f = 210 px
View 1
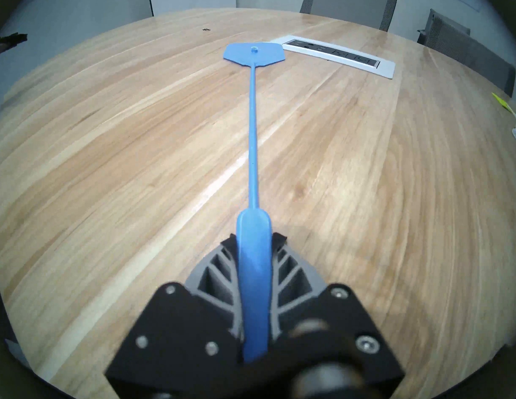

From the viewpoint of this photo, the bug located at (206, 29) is 18.6 inches away.
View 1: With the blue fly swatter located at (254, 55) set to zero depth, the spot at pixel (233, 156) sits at -5.7 inches.
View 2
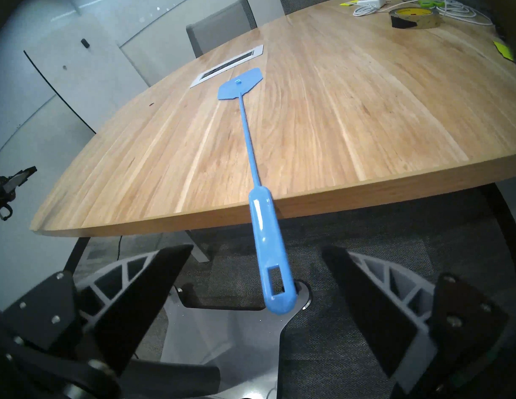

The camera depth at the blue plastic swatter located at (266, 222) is 6.7 inches.
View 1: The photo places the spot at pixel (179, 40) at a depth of 16.2 inches.
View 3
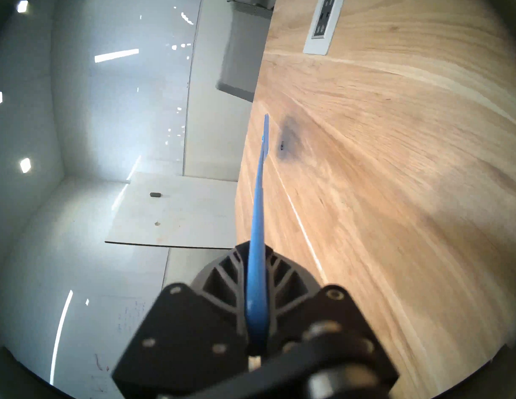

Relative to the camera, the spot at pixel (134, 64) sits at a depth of 80.2 inches.
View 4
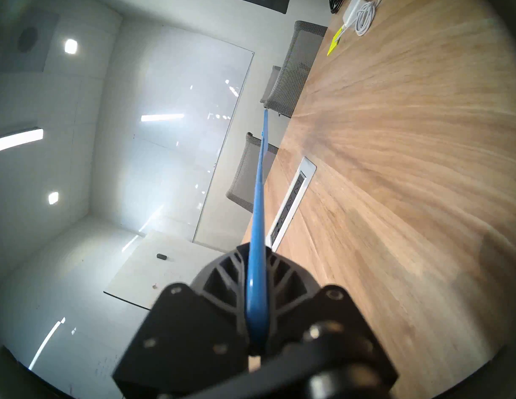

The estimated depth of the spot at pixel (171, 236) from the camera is 115.9 inches.
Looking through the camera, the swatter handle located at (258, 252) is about 4.1 inches away.
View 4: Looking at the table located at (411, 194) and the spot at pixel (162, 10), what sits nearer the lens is the table located at (411, 194).
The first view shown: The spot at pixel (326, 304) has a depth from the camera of 2.7 inches.
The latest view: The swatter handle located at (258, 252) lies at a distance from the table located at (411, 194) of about 5.2 inches.
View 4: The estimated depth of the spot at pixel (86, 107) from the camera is 86.7 inches.
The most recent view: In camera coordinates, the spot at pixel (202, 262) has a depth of 108.6 inches.
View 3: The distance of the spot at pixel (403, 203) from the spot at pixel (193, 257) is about 90.7 inches.
